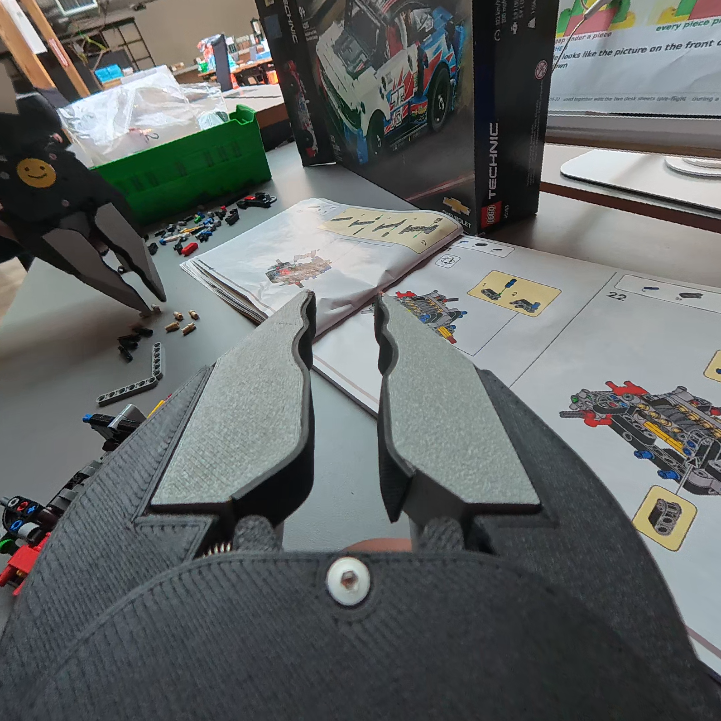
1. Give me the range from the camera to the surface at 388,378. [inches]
Relative to the camera, the surface at 388,378 sits at a depth of 3.7 in.
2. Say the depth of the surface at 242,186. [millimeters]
Seen from the camera, the surface at 242,186 lies at a depth of 599 mm.
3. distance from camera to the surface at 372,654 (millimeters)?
In camera coordinates, the surface at 372,654 has a depth of 46 mm.
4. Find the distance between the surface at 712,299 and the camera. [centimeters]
The surface at 712,299 has a depth from the camera of 21.8 cm.
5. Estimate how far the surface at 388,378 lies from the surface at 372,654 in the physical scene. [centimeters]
Straight-line distance, the surface at 372,654 to the surface at 388,378: 5.7 cm.
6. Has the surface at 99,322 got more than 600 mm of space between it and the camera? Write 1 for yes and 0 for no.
0
